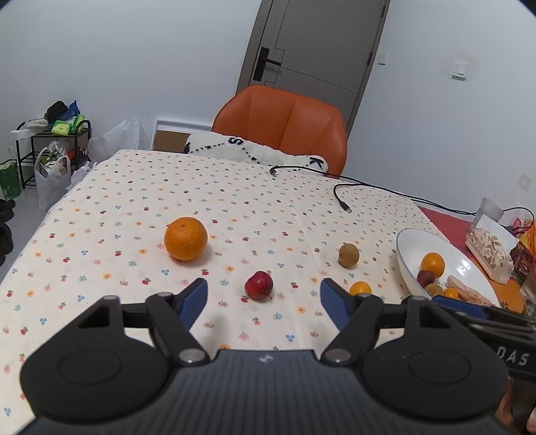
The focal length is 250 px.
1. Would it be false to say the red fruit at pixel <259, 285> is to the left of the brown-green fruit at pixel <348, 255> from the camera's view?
No.
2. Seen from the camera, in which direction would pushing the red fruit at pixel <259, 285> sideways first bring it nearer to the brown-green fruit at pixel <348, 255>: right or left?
Right.
